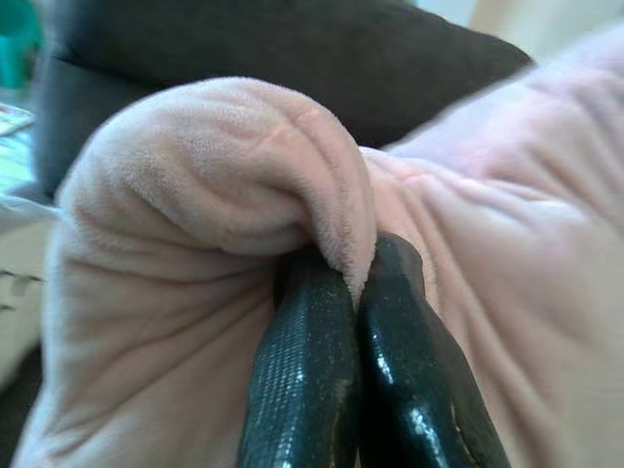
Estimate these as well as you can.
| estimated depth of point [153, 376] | 9 centimetres |
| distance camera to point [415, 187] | 12 centimetres |
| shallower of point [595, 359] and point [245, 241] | point [245, 241] |
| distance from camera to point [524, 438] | 9 centimetres |
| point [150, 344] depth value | 9 centimetres |
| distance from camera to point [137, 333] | 9 centimetres |
